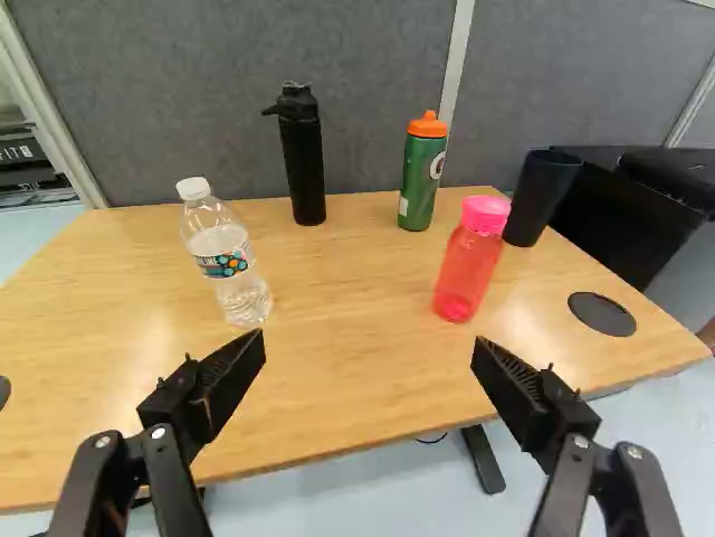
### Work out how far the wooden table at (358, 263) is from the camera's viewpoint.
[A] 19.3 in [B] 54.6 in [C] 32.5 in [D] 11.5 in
[A]

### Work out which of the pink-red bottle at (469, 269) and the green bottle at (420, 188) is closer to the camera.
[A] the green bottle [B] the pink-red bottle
[B]

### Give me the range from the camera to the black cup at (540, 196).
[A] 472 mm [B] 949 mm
[A]

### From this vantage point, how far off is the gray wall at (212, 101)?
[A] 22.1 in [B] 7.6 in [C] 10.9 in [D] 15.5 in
[A]

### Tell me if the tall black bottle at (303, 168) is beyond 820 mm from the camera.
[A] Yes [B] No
[B]

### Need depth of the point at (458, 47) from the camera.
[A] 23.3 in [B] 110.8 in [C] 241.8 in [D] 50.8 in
[A]

